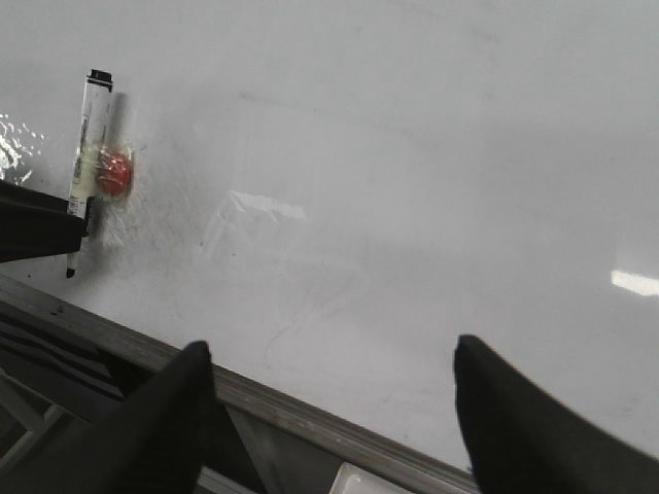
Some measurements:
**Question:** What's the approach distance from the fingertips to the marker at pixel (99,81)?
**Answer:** 25.3 cm

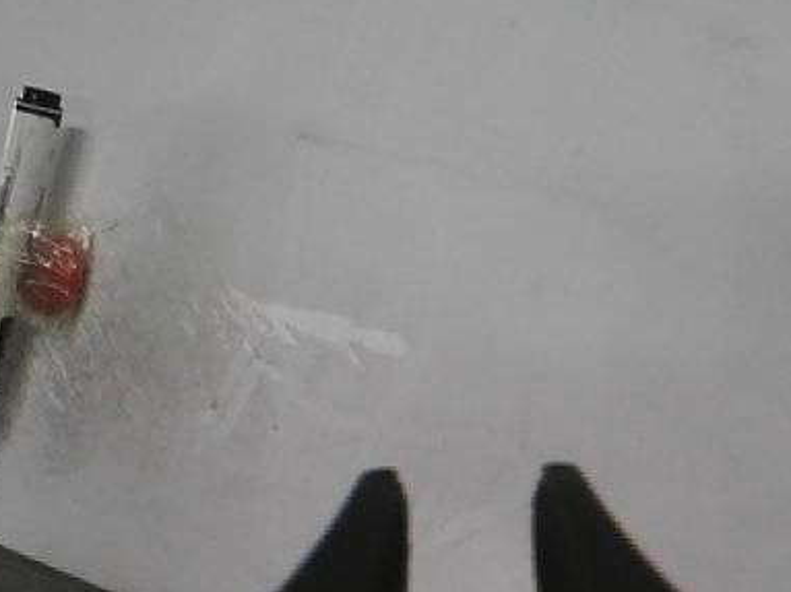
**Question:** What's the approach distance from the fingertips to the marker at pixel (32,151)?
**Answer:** 25.8 cm

